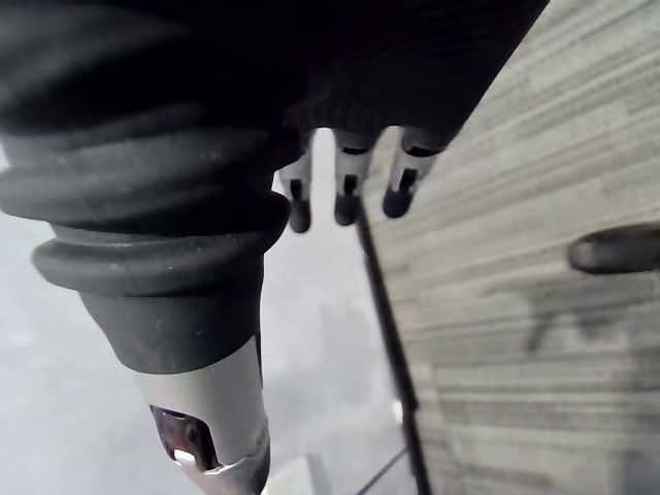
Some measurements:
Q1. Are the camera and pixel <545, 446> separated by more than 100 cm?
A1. no

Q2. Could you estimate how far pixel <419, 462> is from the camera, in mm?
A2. 644 mm

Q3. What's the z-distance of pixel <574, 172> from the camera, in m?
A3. 0.458 m

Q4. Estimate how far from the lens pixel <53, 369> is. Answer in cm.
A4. 27.5 cm

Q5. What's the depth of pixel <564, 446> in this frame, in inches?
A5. 19.1 in

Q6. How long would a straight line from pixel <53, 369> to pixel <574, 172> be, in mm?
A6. 677 mm

